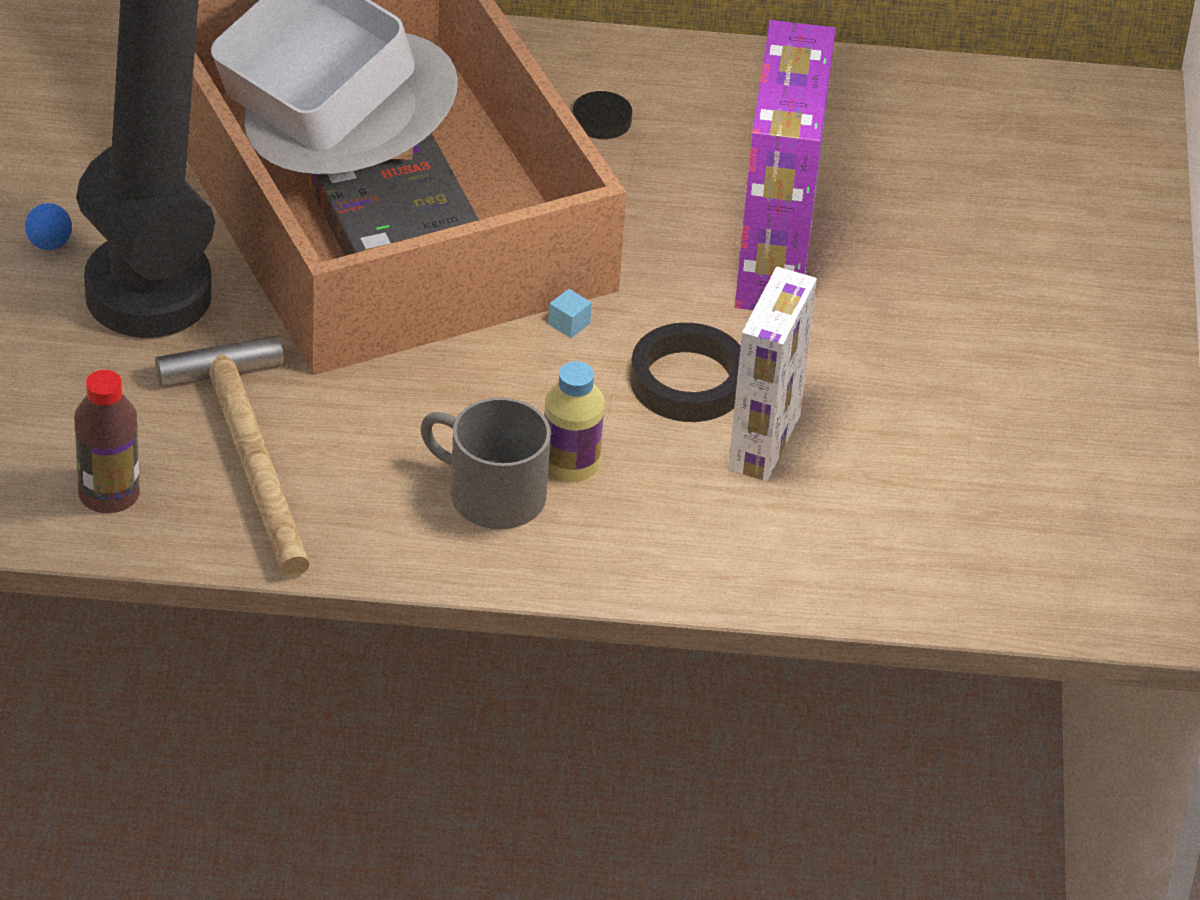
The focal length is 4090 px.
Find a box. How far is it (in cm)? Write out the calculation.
Position in the image: (771, 373)
Edge pixels: (758, 478), (783, 269)
Span in the image = √((783 - 758)² + (478 - 269)²) = 210 px
Actual span ≈ 18.8 cm
Distance from the camera = focal length · actual span / span in the image = 4090 · 18.8 / 210 = 366.2 cm
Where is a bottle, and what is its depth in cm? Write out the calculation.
Position in the image: (106, 445)
Edge pixels: (75, 442), (137, 440)
Span in the image = √((137 - 75)² + (442 - 440)²) = 62 px
Actual span ≈ 5.2 cm
Distance from the camera = focal length · actual span / span in the image = 4090 · 5.2 / 62 = 343.0 cm
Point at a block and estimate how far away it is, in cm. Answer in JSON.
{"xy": [569, 313], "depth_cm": 366.2}
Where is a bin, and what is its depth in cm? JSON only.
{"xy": [313, 64], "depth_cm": 379.1}
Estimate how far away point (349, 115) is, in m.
3.727
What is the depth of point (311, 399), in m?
3.605
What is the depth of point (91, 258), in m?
3.669
